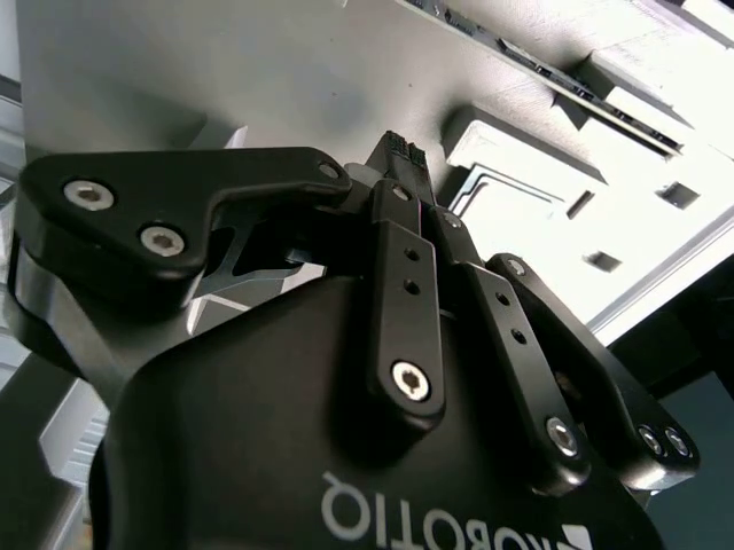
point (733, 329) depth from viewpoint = 1355 mm
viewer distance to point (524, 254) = 193 mm
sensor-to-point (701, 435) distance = 1401 mm
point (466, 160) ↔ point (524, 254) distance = 58 mm
